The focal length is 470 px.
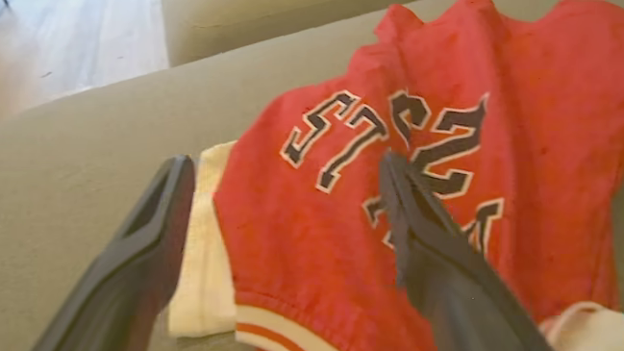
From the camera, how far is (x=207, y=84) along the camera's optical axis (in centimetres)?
42.3

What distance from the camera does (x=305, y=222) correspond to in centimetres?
22.8

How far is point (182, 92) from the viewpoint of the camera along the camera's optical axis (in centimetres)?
41.9

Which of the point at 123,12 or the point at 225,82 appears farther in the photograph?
the point at 123,12

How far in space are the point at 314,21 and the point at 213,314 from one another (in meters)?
0.555

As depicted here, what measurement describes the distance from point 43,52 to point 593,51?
4.840 feet

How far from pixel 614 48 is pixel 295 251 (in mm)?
257

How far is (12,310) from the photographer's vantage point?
26.9cm

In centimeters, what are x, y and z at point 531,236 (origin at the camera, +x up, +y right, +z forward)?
(-2.8, 10.6, 24.5)

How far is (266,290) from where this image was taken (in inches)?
8.44

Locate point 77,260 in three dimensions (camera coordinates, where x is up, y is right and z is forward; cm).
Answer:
(-5.1, -14.1, 28.7)

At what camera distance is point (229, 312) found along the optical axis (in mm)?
247

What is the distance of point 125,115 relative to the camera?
1.324 feet

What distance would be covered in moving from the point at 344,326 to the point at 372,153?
0.274 feet

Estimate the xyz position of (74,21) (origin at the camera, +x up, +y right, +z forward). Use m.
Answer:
(0.520, -0.814, 1.506)

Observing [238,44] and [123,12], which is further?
[123,12]

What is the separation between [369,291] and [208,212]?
0.127m

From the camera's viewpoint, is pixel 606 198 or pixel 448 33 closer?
pixel 606 198

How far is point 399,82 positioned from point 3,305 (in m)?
0.279

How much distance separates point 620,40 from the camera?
320 millimetres

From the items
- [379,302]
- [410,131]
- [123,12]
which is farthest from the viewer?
[123,12]

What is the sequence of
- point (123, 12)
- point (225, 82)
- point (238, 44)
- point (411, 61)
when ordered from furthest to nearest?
point (123, 12)
point (238, 44)
point (225, 82)
point (411, 61)

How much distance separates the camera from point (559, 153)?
10.71 inches
